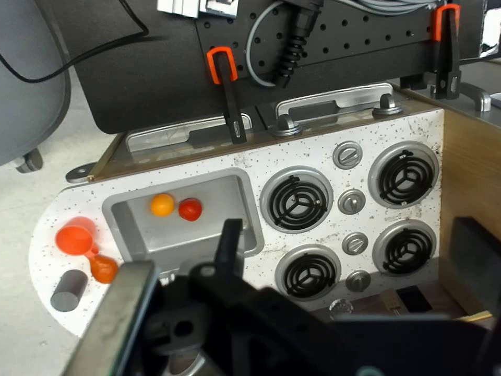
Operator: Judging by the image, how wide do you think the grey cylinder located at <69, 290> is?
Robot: 0.047 metres
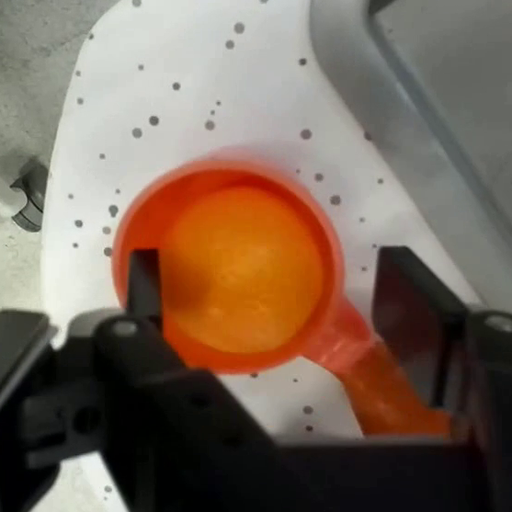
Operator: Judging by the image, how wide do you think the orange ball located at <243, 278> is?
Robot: 0.044 metres
